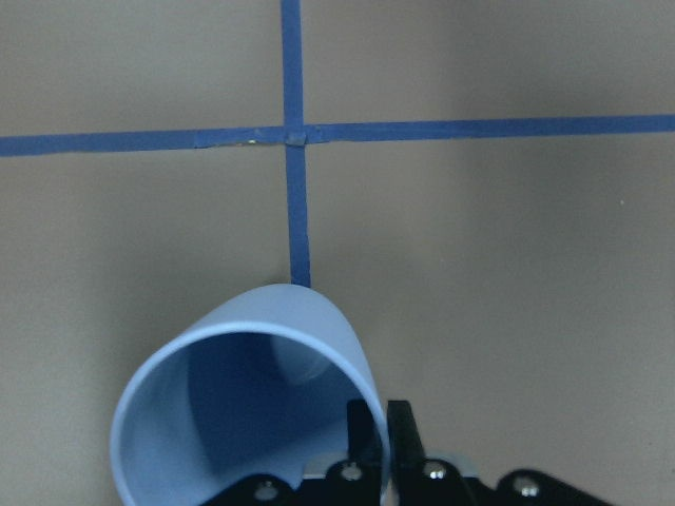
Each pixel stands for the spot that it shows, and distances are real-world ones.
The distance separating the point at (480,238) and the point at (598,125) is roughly 0.091m.
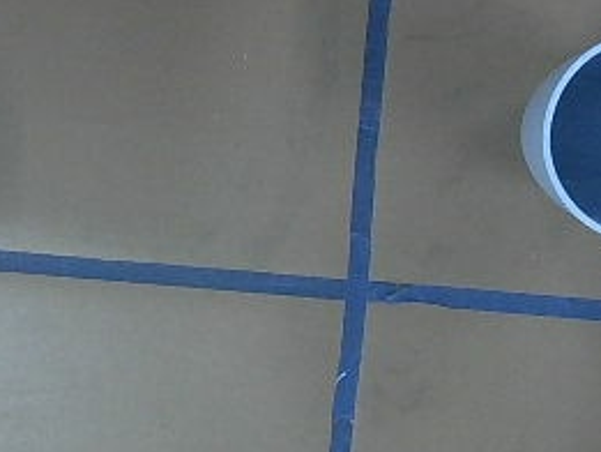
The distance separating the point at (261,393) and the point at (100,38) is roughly 0.181m.
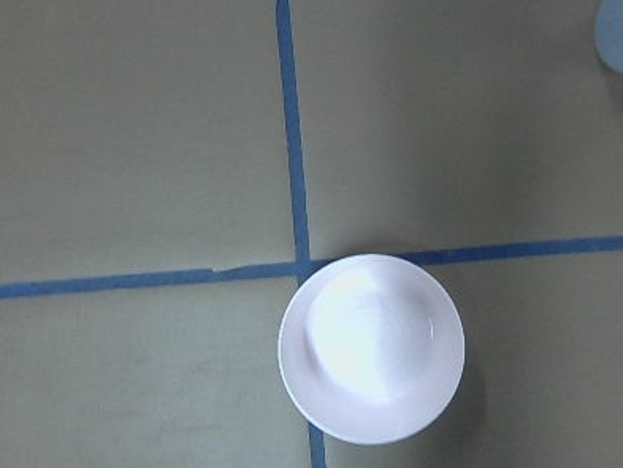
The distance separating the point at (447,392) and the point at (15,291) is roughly 0.307m.
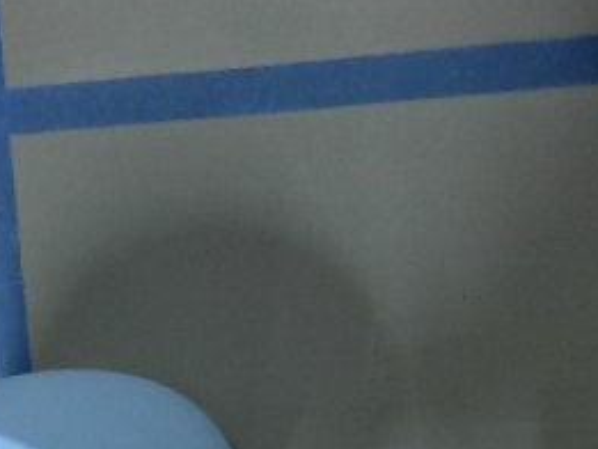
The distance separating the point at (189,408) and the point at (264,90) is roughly 0.069m.
